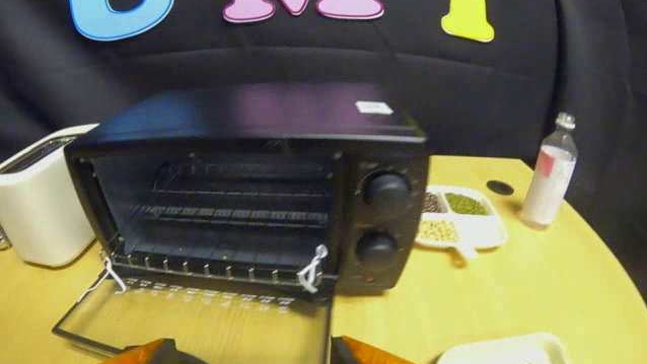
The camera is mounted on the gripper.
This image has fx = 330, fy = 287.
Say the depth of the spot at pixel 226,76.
69.5 centimeters

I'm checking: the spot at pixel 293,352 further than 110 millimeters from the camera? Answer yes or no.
yes

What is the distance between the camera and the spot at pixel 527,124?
86.1 centimeters

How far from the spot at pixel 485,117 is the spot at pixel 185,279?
85.4 centimeters

